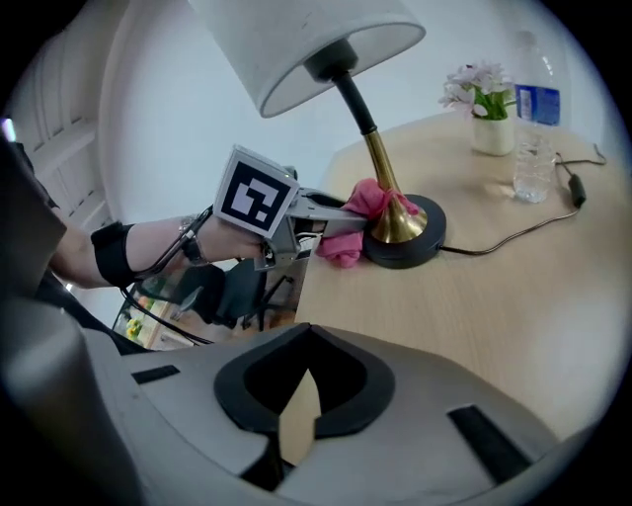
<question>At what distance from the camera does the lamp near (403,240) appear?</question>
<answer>It's roughly 18 centimeters from the lens.</answer>
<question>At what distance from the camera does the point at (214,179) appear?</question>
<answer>It's roughly 96 centimeters from the lens.</answer>
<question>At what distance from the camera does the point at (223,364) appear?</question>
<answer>It's roughly 5 centimeters from the lens.</answer>
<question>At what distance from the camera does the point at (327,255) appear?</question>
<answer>It's roughly 23 centimeters from the lens.</answer>
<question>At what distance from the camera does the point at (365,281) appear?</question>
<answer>It's roughly 20 centimeters from the lens.</answer>
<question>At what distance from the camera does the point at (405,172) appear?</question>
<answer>It's roughly 30 centimeters from the lens.</answer>
